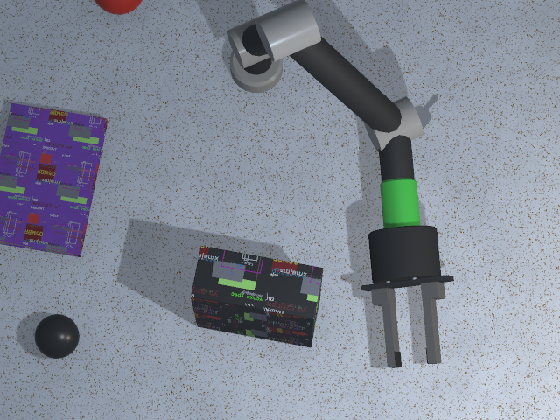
### Before I pick it up, is the ball wider than 0.03 metres?
Yep

### From the camera, how far is the box? I need it in m.
2.21

